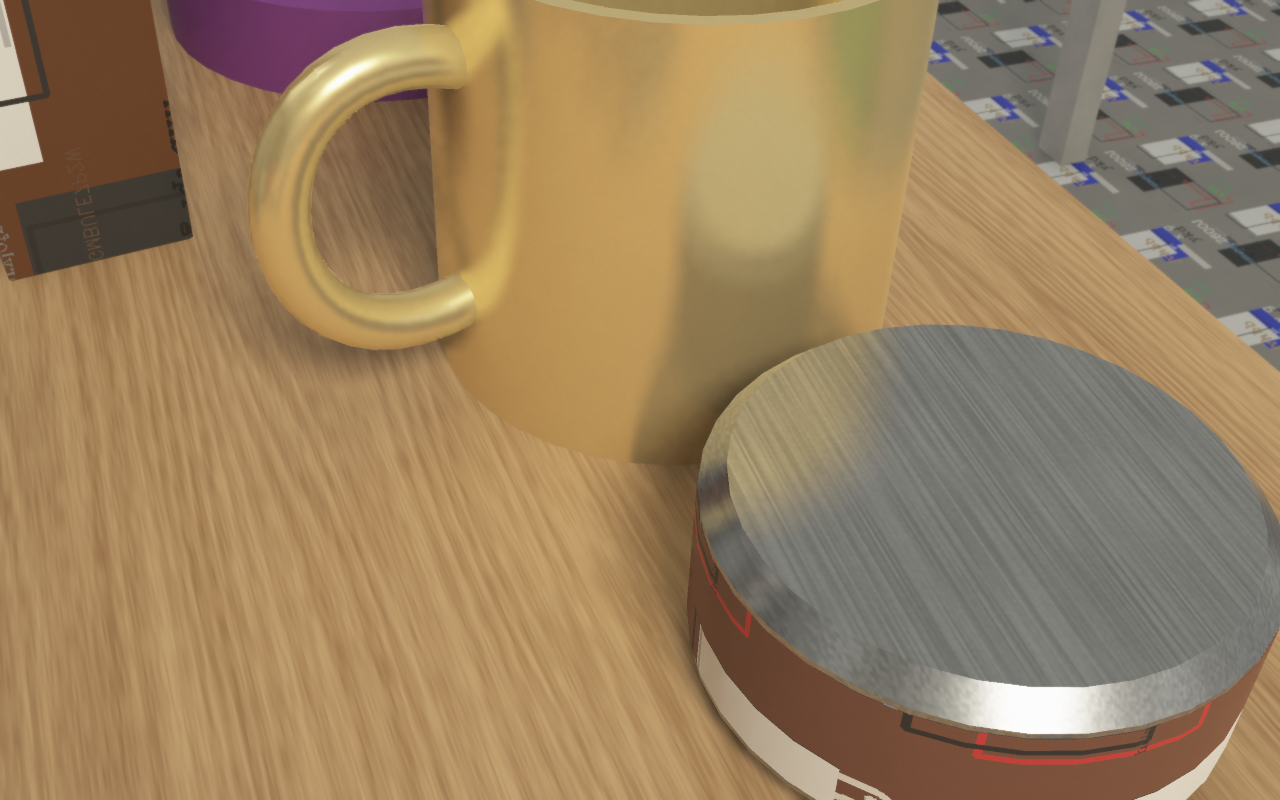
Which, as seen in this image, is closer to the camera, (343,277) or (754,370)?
(754,370)

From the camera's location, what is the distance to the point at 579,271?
244mm

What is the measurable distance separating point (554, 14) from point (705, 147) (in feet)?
0.099

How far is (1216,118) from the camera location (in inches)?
78.68

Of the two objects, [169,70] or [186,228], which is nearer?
[186,228]

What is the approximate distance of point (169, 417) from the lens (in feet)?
0.893

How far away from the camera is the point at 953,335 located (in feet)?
0.793

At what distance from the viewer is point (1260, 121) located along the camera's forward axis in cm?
199.6

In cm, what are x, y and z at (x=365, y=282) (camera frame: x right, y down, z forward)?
(-5.7, -2.5, 30.8)

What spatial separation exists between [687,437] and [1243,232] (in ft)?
5.526

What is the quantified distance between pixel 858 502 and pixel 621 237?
2.36 inches

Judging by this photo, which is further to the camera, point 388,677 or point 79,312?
point 79,312

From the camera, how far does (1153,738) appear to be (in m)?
0.188

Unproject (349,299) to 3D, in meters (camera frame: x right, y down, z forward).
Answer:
(-0.049, -0.017, 0.250)

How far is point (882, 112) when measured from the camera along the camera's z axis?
23.8 cm

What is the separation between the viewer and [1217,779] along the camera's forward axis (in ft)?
0.713

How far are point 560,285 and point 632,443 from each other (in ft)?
0.111
